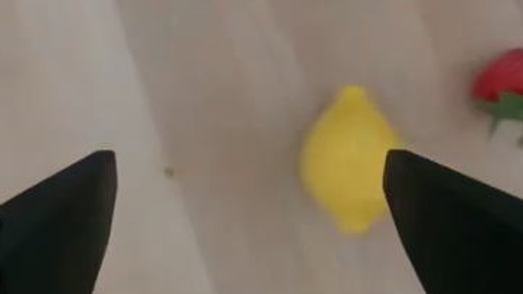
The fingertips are 11.5cm off the work surface.
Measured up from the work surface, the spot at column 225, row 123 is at 0.0cm.
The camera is 22.6cm above the work surface.
